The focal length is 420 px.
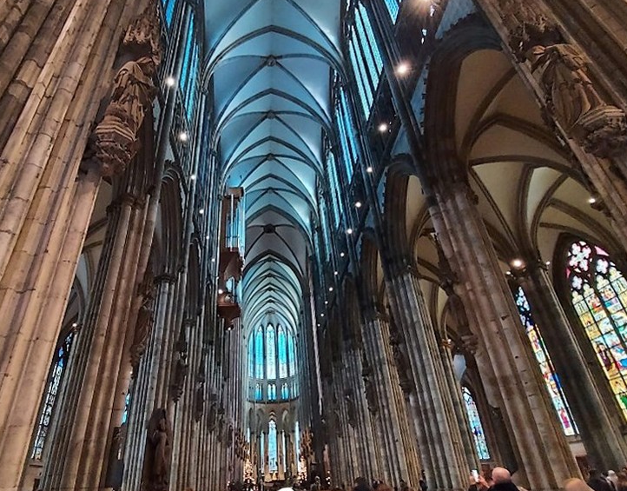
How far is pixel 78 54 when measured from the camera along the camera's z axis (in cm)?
466

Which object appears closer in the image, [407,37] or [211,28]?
[407,37]

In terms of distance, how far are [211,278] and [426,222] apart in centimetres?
1057

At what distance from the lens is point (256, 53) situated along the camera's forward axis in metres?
20.8

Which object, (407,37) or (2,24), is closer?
(2,24)

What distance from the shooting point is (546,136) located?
1169 centimetres

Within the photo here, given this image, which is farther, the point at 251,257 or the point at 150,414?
the point at 251,257

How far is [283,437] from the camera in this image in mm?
40406

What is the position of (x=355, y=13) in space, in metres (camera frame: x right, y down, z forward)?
(1.64, -9.39, 16.77)

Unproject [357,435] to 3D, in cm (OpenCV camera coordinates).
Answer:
(178, 811, 1838)

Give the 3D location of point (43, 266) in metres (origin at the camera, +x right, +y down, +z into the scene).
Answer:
(-2.50, 0.19, 3.64)

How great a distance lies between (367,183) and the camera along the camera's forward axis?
15.6m

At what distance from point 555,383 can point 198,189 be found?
51.2ft

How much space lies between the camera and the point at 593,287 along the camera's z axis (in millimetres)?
16396

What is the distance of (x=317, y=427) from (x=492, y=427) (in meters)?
24.2

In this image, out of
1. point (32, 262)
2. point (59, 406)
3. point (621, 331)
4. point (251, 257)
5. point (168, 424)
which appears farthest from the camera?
point (251, 257)

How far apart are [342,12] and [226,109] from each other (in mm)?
7703

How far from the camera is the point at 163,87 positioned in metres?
11.0

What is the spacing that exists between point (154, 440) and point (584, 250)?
16368mm

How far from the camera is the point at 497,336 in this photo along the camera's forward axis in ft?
27.0

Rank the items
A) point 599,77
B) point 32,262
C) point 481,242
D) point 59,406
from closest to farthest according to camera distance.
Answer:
point 32,262 < point 599,77 < point 59,406 < point 481,242

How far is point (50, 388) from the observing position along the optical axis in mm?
17991

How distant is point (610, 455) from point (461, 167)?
10060 mm
